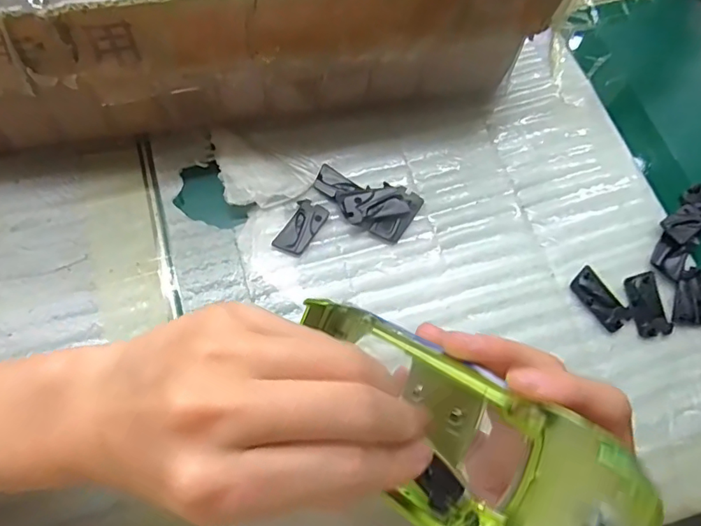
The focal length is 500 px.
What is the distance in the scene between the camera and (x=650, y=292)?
0.923 feet

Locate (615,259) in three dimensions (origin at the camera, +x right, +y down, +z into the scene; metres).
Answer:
(0.144, -0.002, 0.286)

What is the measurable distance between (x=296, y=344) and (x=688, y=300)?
0.23 metres

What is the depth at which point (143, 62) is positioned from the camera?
8.96 inches

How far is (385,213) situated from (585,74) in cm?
17.0

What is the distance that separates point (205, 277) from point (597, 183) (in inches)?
9.08

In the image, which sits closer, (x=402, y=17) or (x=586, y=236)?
(x=402, y=17)

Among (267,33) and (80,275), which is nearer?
(267,33)

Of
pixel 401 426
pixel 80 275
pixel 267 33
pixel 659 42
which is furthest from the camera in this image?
pixel 659 42

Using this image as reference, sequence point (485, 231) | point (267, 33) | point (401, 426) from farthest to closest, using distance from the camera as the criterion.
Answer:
point (485, 231) > point (267, 33) > point (401, 426)

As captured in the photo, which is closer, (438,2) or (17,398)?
(17,398)

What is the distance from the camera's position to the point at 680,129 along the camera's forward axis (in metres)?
0.34

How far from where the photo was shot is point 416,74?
27.9cm

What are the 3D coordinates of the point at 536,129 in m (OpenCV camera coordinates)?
(0.112, -0.082, 0.312)

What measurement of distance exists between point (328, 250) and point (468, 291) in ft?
0.26

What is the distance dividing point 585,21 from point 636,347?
0.736 ft

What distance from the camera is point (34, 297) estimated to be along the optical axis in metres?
0.25

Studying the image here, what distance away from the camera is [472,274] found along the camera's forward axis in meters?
0.28

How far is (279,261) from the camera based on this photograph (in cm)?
26.6

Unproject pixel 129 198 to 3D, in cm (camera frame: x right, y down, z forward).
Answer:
(-12.8, -3.7, 27.4)

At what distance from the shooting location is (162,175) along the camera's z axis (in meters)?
0.28

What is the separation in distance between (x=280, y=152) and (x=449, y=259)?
11.5 cm

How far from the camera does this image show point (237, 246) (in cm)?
26.9
